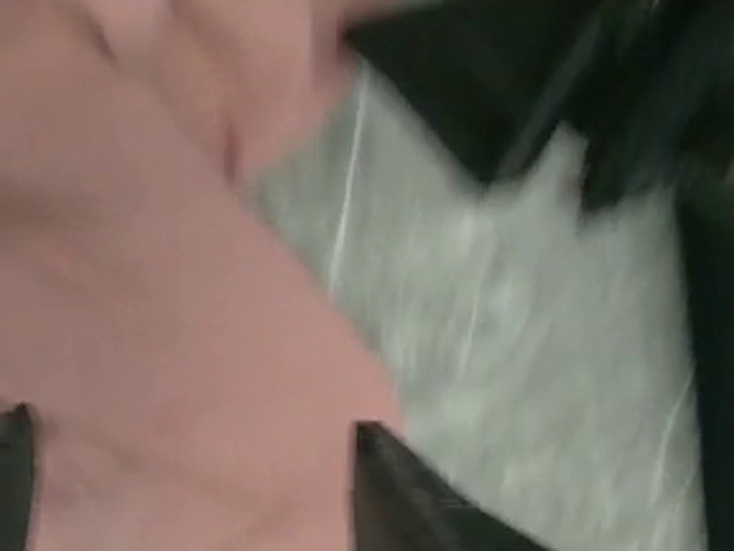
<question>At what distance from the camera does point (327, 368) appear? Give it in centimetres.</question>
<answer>Somewhere near 34.4 centimetres.</answer>
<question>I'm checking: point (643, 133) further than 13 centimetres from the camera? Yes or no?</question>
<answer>yes</answer>
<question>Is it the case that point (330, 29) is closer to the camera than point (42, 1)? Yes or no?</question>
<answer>no</answer>
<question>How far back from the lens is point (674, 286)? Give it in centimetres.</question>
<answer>Depth: 50.0 centimetres.</answer>
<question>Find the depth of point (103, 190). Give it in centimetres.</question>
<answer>About 27.0 centimetres.</answer>
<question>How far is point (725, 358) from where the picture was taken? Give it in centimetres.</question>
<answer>51.1 centimetres, roughly.</answer>
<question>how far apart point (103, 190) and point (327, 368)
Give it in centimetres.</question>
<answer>Approximately 11.0 centimetres.</answer>
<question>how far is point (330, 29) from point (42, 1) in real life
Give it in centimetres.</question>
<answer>Close to 10.8 centimetres.</answer>
